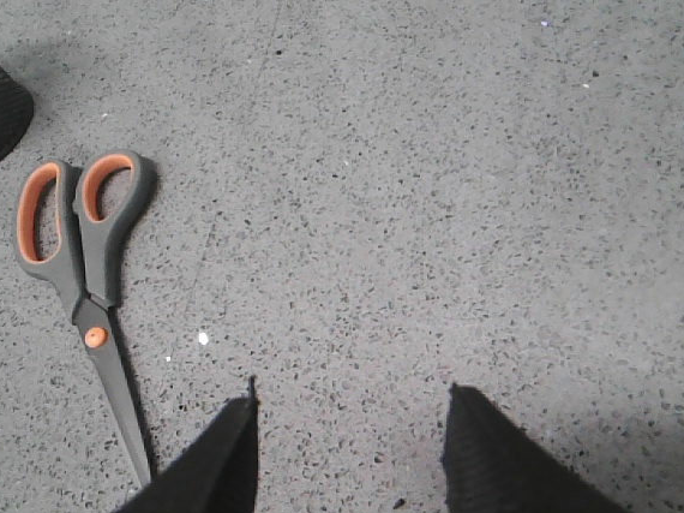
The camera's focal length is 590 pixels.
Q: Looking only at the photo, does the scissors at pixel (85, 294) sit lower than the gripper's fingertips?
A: no
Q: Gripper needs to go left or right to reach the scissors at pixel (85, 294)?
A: left
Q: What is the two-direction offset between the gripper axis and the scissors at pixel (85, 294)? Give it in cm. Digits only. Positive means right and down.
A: (-12.8, 3.8)
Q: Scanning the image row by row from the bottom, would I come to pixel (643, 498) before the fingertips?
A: yes
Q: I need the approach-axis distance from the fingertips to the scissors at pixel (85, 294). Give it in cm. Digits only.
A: 16.8
